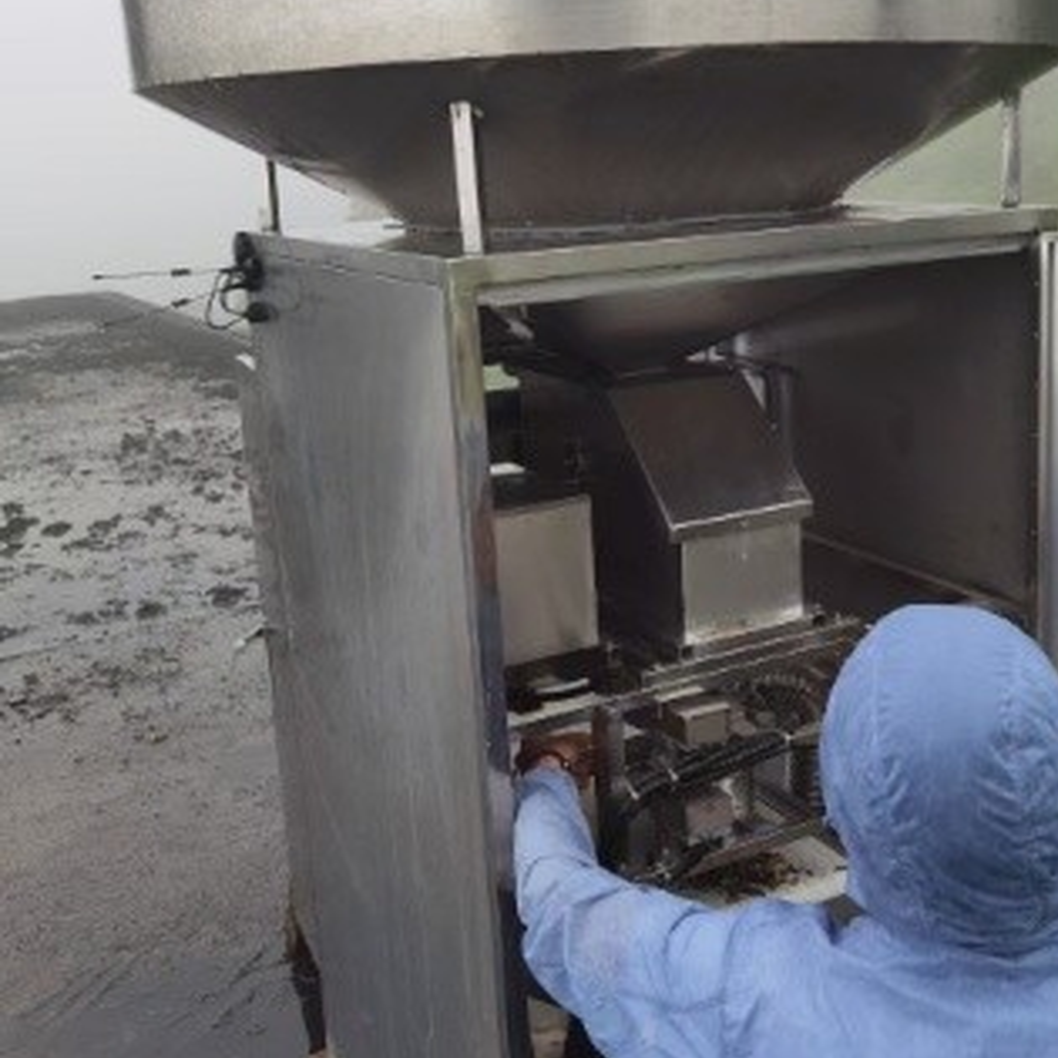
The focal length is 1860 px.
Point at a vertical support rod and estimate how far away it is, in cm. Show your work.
Location: (468, 176)
Endpoints: (461, 102), (475, 253)
Size in the image = sqrt((475 - 461)^2 + (253 - 102)^2) = 152 px
Real size ≈ 18.0 cm
Distance = focal length * real size / size in the image = 1860 * 18.0 / 152 = 220.3 cm
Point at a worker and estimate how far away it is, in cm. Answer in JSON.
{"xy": [948, 1039], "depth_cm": 170.2}
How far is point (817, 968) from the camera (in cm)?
178.4
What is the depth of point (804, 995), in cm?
177.9
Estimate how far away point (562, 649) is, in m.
2.721
